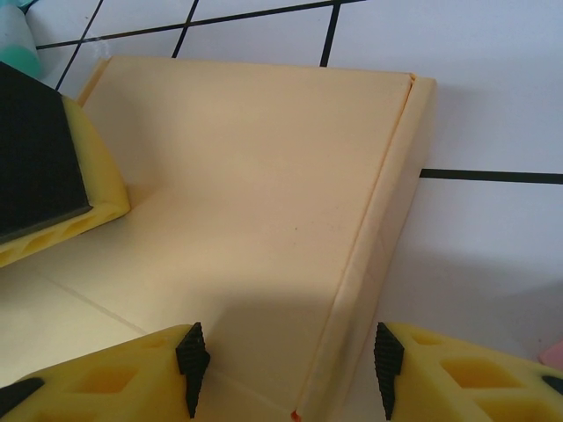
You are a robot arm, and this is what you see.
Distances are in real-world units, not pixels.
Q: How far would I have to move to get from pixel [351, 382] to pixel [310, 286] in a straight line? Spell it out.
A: four centimetres
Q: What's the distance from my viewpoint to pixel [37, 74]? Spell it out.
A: twenty-six centimetres
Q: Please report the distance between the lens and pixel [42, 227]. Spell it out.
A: eight centimetres
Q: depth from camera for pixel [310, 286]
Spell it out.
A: ten centimetres
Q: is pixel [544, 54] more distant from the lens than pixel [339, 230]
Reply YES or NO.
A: YES
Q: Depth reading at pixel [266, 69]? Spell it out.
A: thirteen centimetres
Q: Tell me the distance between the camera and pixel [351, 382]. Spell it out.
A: twelve centimetres
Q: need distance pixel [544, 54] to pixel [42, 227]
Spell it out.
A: eighteen centimetres
